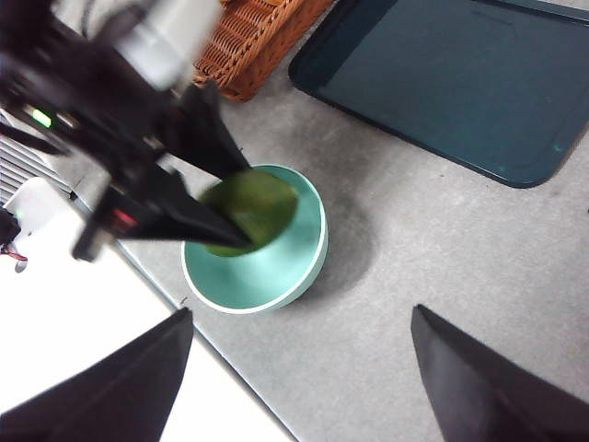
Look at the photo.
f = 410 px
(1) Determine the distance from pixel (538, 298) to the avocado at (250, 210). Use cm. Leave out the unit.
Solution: 20.2
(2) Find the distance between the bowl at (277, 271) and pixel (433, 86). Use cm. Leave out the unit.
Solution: 21.2
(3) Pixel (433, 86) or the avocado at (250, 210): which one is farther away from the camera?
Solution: pixel (433, 86)
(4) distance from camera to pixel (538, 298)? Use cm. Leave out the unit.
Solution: 28.0
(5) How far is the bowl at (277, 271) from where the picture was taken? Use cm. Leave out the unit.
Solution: 35.0
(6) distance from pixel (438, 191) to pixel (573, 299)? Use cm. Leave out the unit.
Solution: 11.8
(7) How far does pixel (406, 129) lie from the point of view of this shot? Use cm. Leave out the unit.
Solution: 36.0
